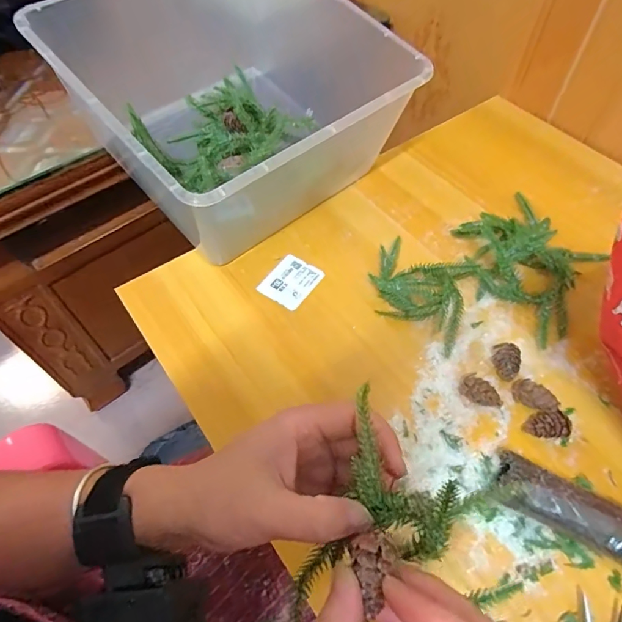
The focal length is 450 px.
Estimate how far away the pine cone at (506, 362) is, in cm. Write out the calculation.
Edges: (506, 342), (506, 381)
True size ≈ 3.5 cm
Size in the image = 381 - 342 = 39 px
Distance = focal length × true size / size in the image = 450 × 3.5 / 39 = 40.4 cm
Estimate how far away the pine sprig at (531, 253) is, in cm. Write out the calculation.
Edges: (451, 231), (567, 314)
True size ≈ 14.7 cm
Size in the image = √((567 - 451)² + (314 - 231)²) = 143 px
Distance = focal length × true size / size in the image = 450 × 14.7 / 143 = 46.3 cm
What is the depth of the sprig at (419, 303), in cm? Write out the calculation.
Edges: (369, 275), (463, 310)
True size ≈ 9.9 cm
Size in the image = √((463 - 369)² + (310 - 275)²) = 100 px
Distance = focal length × true size / size in the image = 450 × 9.9 / 100 = 44.5 cm
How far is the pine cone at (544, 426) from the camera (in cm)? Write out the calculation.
Edges: (522, 426), (571, 423)
True size ≈ 4.1 cm
Size in the image = √((571 - 522)² + (426 - 423)²) = 49 px
Distance = focal length × true size / size in the image = 450 × 4.1 / 49 = 37.7 cm
